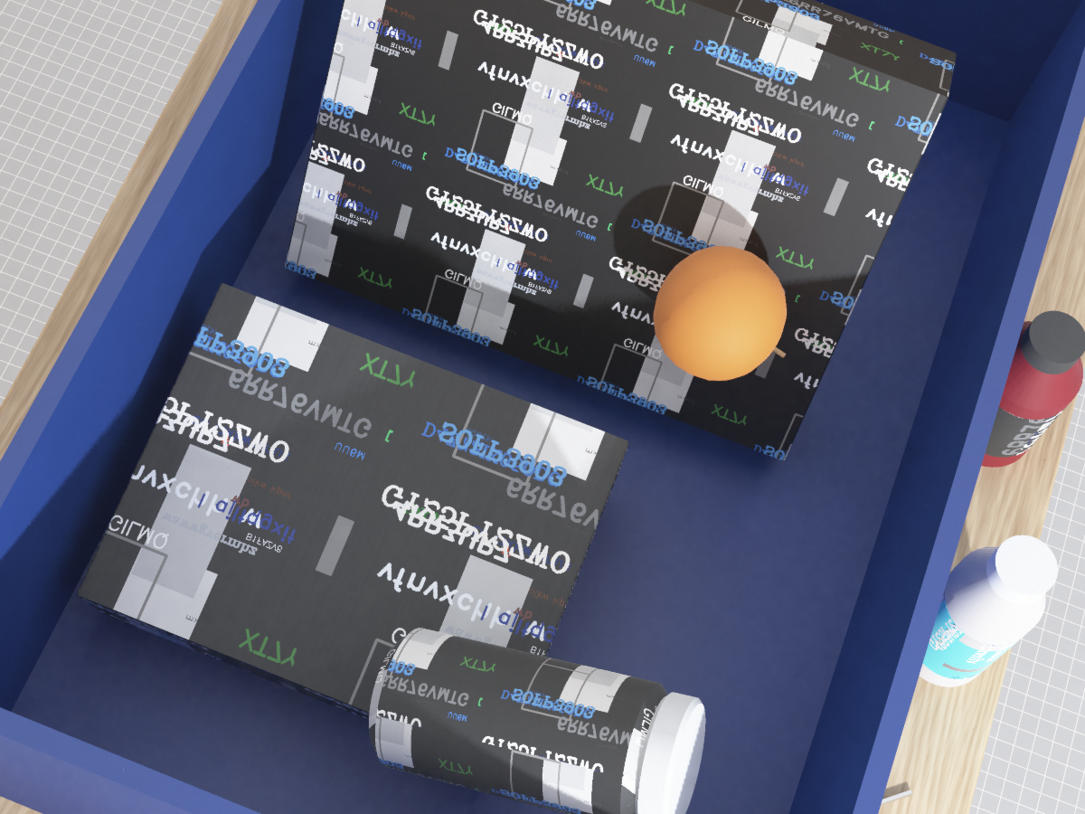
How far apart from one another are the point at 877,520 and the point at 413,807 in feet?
0.970

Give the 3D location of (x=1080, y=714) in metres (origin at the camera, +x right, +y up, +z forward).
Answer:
(0.513, -0.292, 1.738)

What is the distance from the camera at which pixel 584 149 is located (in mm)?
906

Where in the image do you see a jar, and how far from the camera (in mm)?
[534, 727], 782 mm

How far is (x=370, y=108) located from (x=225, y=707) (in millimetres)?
310

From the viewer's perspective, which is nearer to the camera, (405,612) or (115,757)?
(115,757)

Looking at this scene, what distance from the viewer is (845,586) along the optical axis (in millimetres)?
977

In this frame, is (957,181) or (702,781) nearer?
(702,781)

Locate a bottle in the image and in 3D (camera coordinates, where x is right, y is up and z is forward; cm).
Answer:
(987,608), at (21.3, -9.6, 87.3)

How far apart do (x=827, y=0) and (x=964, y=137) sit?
11.9 centimetres

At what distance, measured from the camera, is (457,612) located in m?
0.876

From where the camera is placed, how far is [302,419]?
35.32 inches

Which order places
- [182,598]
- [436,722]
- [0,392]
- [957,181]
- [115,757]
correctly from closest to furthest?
1. [115,757]
2. [436,722]
3. [182,598]
4. [957,181]
5. [0,392]

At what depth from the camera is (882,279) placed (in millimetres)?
1058

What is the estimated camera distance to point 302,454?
0.893 meters

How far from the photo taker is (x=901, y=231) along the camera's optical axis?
1.072 metres

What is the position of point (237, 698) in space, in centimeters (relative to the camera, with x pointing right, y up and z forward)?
(-15.4, -14.7, 91.9)

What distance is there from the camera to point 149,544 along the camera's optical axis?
2.882 feet

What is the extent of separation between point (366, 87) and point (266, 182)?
10.8 cm
